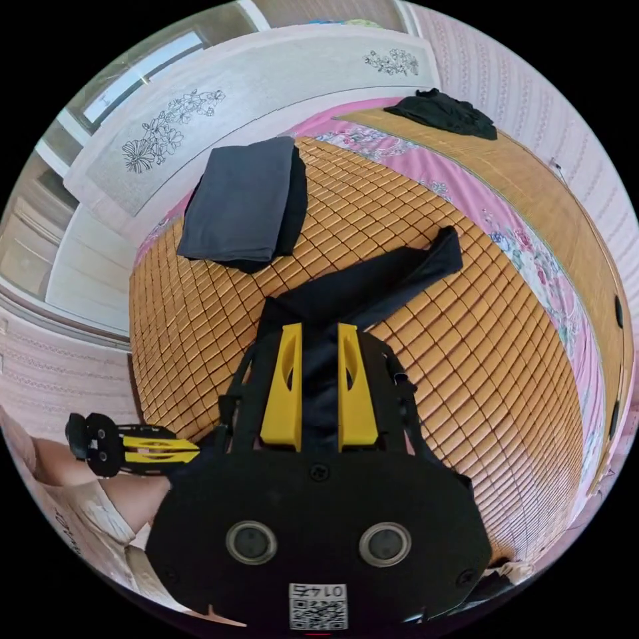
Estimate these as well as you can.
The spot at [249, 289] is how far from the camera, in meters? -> 0.324 meters
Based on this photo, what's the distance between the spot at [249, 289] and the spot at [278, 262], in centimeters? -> 7.3 centimeters
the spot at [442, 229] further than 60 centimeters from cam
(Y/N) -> N
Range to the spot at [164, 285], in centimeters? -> 40.2 centimeters
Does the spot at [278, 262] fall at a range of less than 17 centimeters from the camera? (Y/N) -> N
